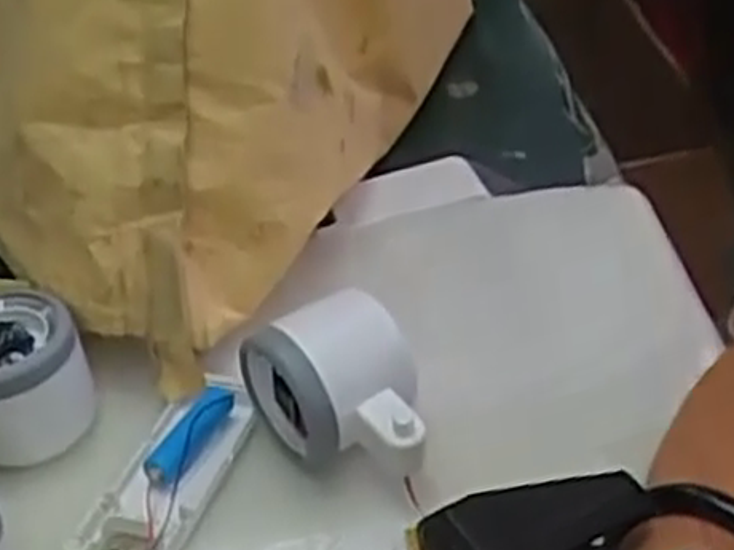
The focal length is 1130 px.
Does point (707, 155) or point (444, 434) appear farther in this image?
point (707, 155)

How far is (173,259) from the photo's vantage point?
487 millimetres

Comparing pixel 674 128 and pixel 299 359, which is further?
pixel 674 128

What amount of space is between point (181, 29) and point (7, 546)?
217 mm

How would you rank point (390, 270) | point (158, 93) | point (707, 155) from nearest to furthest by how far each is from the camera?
point (158, 93) → point (390, 270) → point (707, 155)

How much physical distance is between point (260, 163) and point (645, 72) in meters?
0.97

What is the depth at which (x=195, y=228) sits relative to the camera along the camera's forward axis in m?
0.49

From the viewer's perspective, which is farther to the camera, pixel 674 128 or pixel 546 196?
pixel 674 128

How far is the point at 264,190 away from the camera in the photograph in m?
0.50

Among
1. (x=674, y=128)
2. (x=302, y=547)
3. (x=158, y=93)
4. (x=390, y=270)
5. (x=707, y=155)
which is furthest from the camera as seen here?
(x=674, y=128)

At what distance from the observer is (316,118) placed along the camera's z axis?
516mm

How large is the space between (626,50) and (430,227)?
0.83 m

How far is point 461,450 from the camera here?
45.3 cm

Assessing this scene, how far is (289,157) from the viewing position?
511 millimetres

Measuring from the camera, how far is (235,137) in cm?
49.4

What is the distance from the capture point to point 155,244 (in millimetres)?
483

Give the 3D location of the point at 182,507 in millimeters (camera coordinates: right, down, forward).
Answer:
(-70, 89, 429)

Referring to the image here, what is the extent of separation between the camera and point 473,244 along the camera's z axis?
22.55 inches

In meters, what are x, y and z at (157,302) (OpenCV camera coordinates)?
(-0.090, 0.012, 0.483)

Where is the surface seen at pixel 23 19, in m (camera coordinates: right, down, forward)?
(-0.147, -0.109, 0.486)

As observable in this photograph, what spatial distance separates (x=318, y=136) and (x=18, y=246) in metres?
0.14

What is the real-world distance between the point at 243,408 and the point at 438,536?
17.4 cm

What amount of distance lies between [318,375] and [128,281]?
98mm
